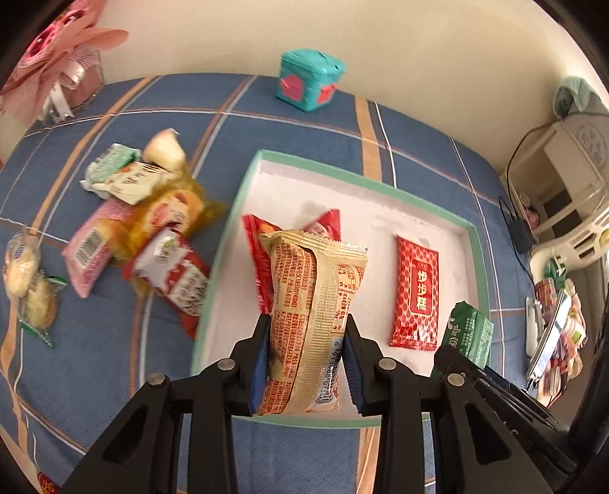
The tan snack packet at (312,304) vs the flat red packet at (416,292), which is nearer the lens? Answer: the tan snack packet
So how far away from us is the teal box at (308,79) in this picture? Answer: 25.1cm
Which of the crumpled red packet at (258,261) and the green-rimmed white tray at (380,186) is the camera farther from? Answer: the green-rimmed white tray
